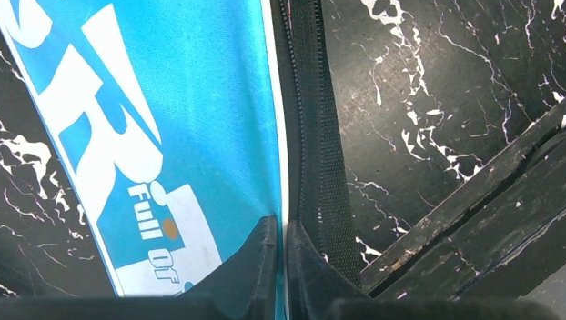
Tell me how far into the scene pixel 177,89 sits, measured from the camera. (Unit: centimetres) Tell me briefly.
That's 16.5 centimetres.
From this vantage point, how far off is pixel 496,141 (centimetres)? Tell me briefly.
Estimated at 37.4 centimetres.
is pixel 216,297 closer than 20 centimetres to the camera
(Y/N)
Y
Where along the depth axis is pixel 282,113, counting from the camera (centimetres)? Tell me briefly.
13.4 centimetres.
Tell me how far it is between pixel 496,141 and pixel 216,297. (Unit: centimetres) Tell me briefly.
About 37.0 centimetres, straight-line.
Depth reading at pixel 287,195 (centimetres)? Tell me briefly.
That's 13.8 centimetres.
